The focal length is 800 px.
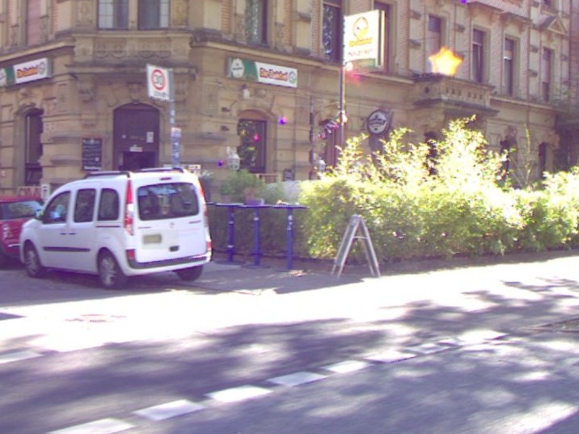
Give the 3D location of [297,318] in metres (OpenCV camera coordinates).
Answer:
(0.07, 1.10, 9.28)

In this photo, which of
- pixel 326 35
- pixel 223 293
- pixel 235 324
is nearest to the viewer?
pixel 235 324

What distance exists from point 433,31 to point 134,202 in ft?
61.8

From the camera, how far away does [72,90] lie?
19675 millimetres

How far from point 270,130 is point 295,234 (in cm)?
680

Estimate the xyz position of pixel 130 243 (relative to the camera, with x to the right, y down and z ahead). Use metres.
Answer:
(-2.43, 0.39, 12.05)

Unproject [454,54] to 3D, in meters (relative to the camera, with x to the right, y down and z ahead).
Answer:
(5.54, -5.43, 29.20)

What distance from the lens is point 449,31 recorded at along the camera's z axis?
2887 cm

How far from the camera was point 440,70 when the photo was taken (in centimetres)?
2651

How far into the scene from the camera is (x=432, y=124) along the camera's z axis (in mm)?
28216

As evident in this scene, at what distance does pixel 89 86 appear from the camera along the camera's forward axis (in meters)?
18.8

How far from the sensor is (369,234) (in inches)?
575

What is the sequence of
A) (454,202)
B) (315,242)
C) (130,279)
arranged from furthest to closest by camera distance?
(454,202) > (315,242) > (130,279)

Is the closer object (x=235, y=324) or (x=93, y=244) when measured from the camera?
(x=235, y=324)

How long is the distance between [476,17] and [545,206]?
38.0 ft

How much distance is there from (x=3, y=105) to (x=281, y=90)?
7899mm

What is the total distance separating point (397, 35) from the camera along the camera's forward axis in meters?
26.6

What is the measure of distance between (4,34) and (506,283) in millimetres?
15371

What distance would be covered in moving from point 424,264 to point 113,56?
28.0ft

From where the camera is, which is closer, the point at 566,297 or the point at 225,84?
the point at 566,297

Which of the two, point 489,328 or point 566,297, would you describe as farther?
point 566,297

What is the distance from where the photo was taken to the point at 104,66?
1853 centimetres

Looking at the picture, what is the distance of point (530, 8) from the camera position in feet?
110
